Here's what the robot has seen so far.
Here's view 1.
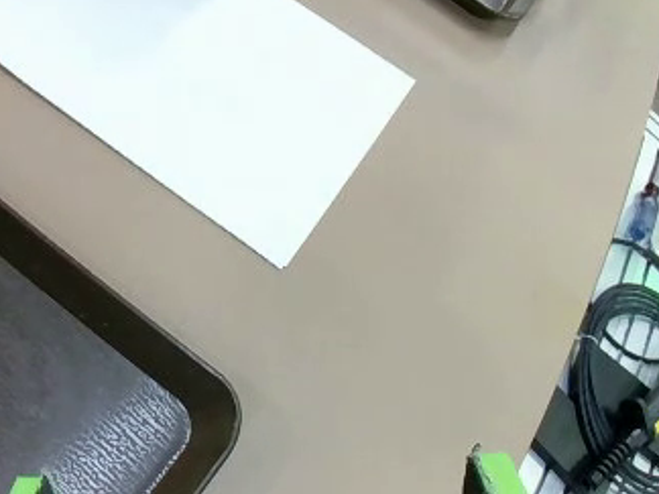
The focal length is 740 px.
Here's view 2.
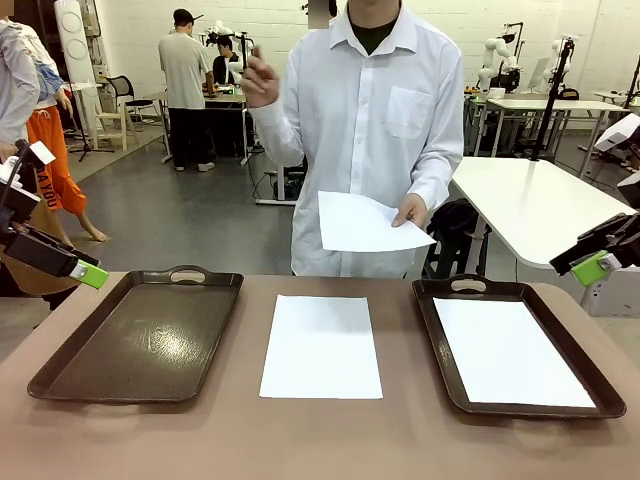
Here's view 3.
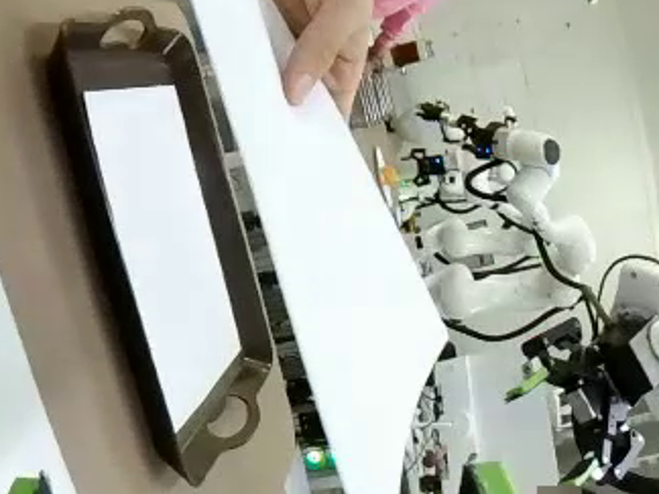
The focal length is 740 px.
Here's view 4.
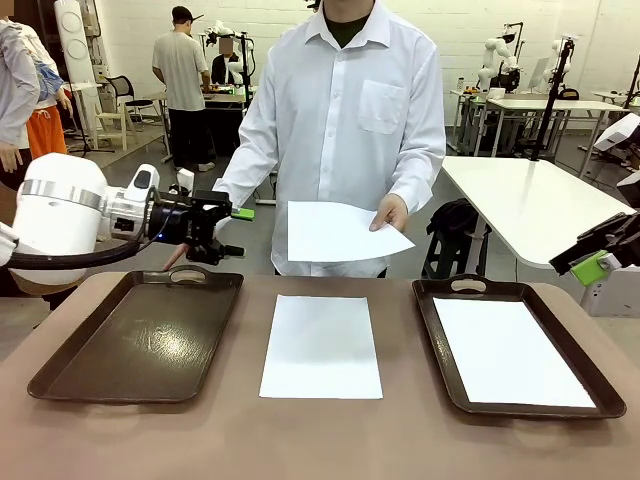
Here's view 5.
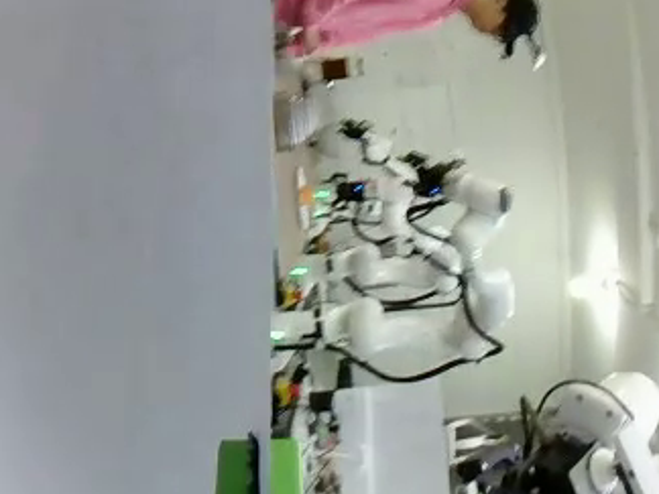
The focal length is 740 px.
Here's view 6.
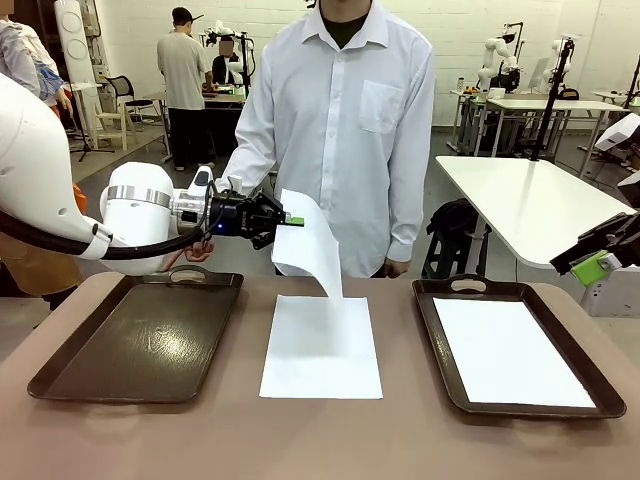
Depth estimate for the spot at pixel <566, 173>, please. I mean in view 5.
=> 5.034 m
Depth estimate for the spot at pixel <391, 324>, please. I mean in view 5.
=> 2.306 m
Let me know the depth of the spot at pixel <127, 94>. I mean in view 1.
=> 0.483 m
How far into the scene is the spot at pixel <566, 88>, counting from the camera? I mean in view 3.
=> 4.855 m
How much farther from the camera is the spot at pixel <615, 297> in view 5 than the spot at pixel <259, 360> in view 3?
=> 3.468 m
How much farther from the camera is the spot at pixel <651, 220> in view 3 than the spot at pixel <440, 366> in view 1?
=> 4.524 m
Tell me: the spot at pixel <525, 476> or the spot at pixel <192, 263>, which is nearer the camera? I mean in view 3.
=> the spot at pixel <192, 263>
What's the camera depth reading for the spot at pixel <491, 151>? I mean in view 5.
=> 5.027 m
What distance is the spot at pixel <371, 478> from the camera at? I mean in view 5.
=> 2.260 m
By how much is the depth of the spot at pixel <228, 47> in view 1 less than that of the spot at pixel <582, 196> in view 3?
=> 4.462 m
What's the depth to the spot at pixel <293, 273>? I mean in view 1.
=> 0.471 m
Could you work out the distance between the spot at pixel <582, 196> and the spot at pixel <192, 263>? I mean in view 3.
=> 4.718 m
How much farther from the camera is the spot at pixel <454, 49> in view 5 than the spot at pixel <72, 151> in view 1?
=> 4.413 m
